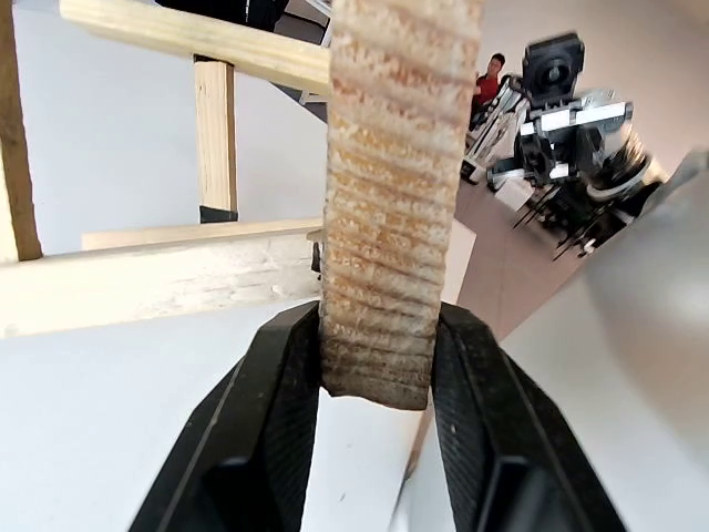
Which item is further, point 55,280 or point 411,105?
point 55,280

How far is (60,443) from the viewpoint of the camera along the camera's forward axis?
0.638 feet

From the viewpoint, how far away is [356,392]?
0.284ft

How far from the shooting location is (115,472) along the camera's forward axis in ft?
0.653

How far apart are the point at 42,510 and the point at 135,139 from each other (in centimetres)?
40.0

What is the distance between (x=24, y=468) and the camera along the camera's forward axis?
0.180 m

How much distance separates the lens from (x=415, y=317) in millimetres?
80

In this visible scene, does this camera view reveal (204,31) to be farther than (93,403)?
No

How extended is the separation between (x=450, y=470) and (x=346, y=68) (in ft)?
0.282

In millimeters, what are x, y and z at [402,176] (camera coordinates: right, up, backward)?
(8, 24, -74)

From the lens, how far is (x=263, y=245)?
0.103 metres

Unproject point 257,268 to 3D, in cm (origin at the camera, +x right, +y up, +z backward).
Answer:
(-3.3, 0.6, -10.5)

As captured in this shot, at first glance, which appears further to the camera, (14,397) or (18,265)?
(14,397)

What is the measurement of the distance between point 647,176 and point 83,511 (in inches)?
21.67

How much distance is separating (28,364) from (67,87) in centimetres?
39.3

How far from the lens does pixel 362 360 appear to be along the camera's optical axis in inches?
3.31

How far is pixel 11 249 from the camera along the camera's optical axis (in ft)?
0.301

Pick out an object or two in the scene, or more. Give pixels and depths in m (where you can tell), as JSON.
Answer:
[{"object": "crossbar", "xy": [189, 38], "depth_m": 0.151}, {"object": "leg", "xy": [216, 133]}]
